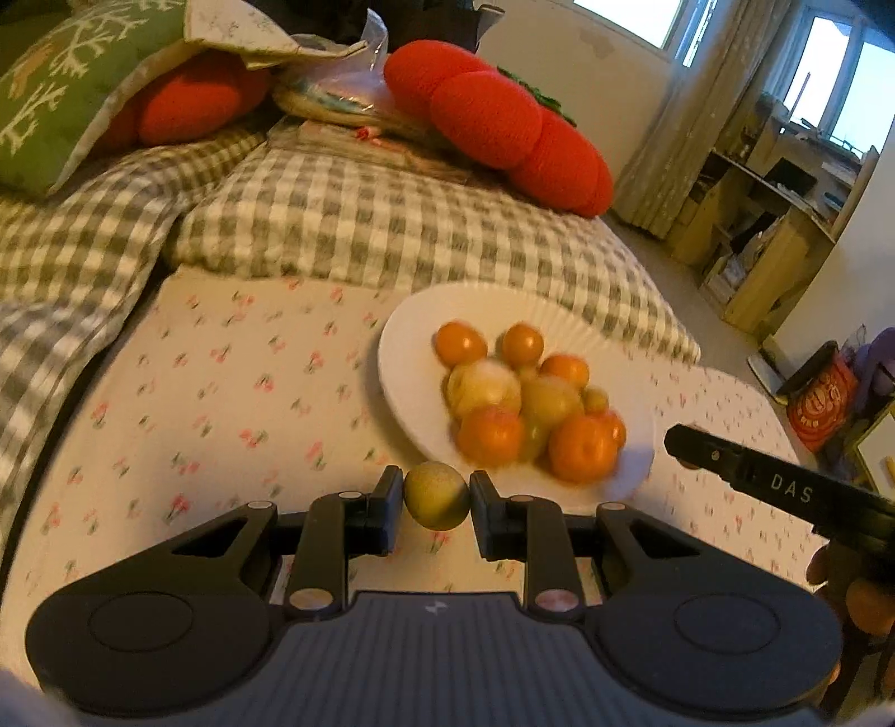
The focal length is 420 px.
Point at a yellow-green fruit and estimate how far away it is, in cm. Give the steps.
Position in the image: (436, 493)
Edge pixels: (436, 462), (436, 530)
Size in the image = 530 - 462 = 68 px
True size ~ 2.4 cm
Distance from the camera = focal length * true size / size in the image = 420 * 2.4 / 68 = 14.8 cm
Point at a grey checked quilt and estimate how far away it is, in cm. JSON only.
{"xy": [290, 213], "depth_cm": 32.2}
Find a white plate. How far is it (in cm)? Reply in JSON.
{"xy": [411, 374], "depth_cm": 26.9}
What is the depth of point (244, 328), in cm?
29.3
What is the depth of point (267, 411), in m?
0.257
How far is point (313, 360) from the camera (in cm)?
29.6
